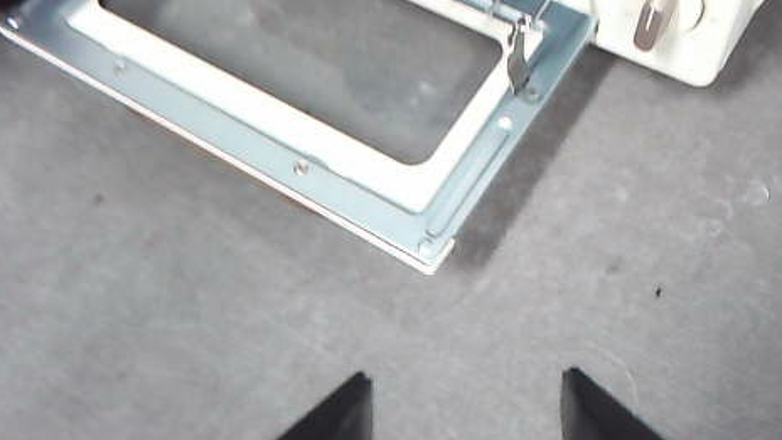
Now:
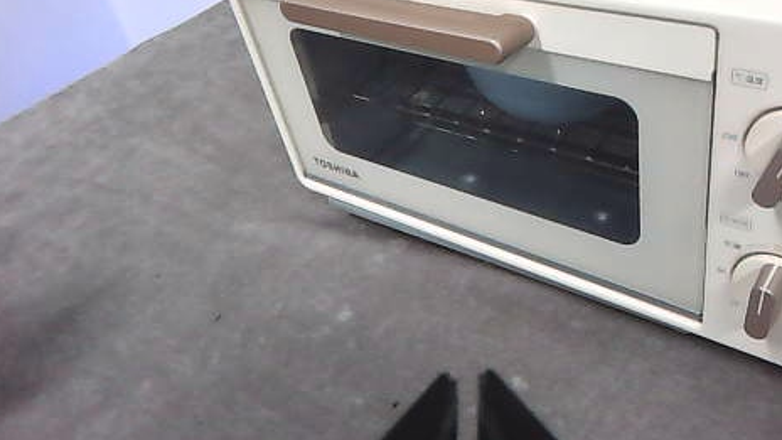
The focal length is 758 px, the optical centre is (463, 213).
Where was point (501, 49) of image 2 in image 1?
out of view
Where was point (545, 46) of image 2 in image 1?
out of view
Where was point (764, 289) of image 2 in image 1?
[654, 5]
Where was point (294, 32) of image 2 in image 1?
out of view
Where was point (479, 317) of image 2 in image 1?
[386, 28]
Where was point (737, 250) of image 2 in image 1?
out of view
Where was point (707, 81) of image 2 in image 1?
out of view
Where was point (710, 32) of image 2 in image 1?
out of view
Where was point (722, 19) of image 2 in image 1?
out of view
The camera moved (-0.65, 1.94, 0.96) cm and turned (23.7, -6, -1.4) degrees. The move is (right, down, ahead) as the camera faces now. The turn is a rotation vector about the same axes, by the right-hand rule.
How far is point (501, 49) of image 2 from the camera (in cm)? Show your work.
In image 1: out of view, so can't triangulate
Depth ≈ 31.5 cm
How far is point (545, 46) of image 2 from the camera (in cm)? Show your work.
In image 1: out of view, so can't triangulate
Depth ≈ 32.9 cm
